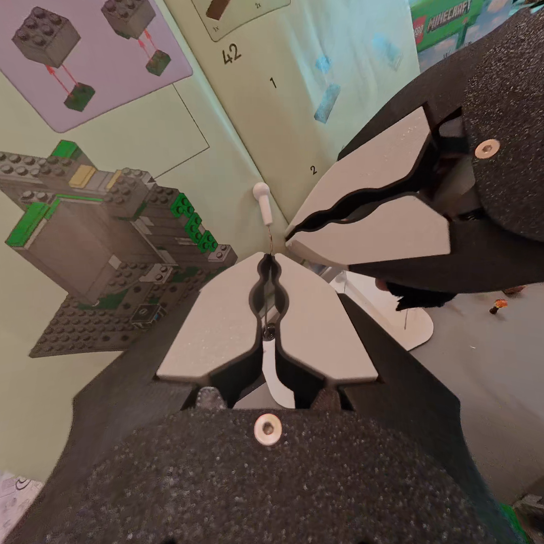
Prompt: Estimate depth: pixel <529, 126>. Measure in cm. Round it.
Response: 7 centimeters.

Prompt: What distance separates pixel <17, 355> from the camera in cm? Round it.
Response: 10 centimeters.

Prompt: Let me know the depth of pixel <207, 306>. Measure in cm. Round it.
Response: 9 centimeters.

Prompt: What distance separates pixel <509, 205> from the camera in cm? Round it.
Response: 7 centimeters.

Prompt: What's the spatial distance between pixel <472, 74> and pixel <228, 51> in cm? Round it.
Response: 11 centimeters.

